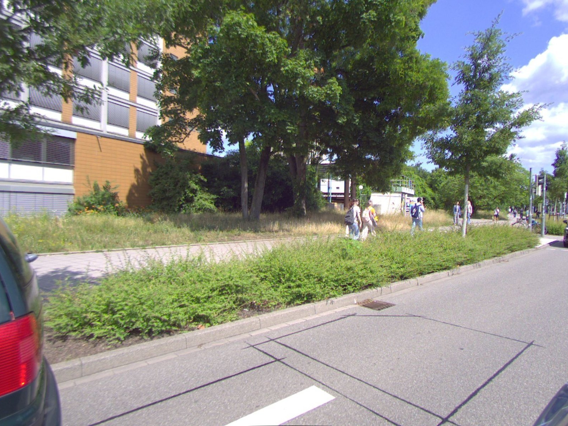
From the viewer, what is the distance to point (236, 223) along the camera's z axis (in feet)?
51.2

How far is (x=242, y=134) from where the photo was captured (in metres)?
13.4

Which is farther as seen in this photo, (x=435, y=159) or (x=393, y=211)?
(x=393, y=211)

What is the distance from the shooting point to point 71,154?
19395 millimetres

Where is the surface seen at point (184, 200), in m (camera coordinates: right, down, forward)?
(-6.59, -0.78, 23.63)

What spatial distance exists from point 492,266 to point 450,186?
38614mm

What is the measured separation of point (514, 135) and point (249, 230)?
958 centimetres

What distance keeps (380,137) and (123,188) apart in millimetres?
15522

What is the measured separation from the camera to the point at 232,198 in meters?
27.7

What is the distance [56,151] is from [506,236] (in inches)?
823

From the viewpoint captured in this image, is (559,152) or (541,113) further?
(559,152)

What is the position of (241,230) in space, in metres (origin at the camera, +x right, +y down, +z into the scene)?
(-1.68, 0.66, 13.91)

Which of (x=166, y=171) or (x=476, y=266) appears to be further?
(x=166, y=171)

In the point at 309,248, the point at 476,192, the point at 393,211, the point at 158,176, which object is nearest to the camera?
the point at 309,248

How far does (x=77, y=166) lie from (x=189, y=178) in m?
6.41

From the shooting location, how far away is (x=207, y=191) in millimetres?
24915

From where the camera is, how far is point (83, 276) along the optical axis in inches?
262

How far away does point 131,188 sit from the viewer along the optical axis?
2230 centimetres

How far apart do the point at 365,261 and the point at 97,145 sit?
19.0 meters

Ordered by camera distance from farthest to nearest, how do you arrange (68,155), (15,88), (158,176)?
(158,176) → (68,155) → (15,88)

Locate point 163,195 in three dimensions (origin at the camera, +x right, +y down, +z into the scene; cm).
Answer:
(-769, -107, 2280)

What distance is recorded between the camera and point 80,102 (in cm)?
449

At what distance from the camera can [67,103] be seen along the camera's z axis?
4.32 meters
